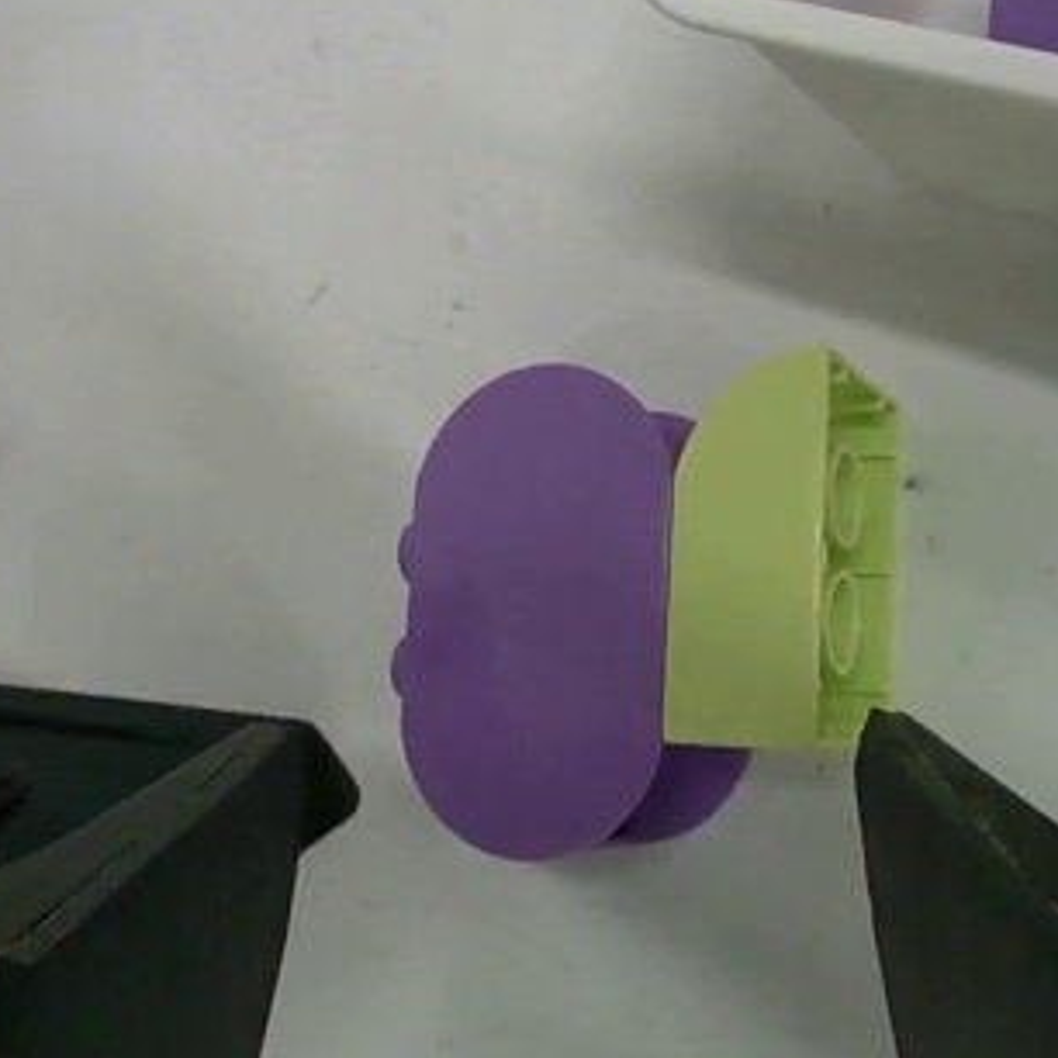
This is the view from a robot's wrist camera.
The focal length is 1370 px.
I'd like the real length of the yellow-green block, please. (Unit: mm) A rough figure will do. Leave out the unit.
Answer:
46
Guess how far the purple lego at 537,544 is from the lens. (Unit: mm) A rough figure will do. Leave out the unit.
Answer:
171
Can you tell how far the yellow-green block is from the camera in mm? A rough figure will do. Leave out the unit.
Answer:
158
